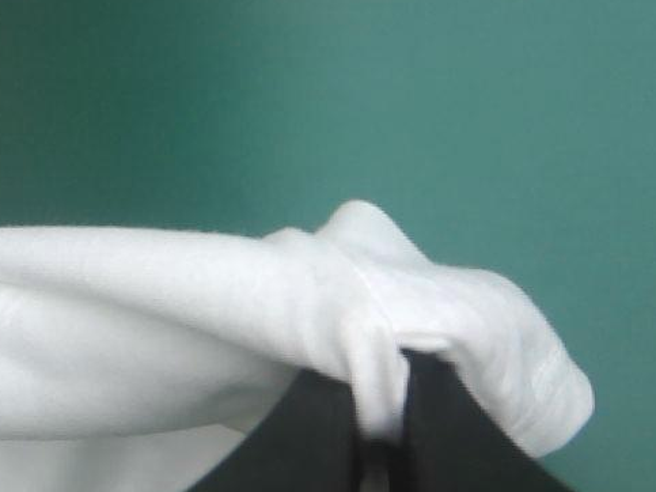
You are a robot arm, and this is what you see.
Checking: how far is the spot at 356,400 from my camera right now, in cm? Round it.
The depth is 9 cm.
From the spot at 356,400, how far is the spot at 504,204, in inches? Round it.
I get 7 in.
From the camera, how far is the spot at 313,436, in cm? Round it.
It's roughly 8 cm from the lens.
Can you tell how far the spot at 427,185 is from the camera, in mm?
Somewhere near 263 mm.
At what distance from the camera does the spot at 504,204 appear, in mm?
The spot at 504,204 sits about 258 mm away.
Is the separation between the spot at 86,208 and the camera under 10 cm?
No.
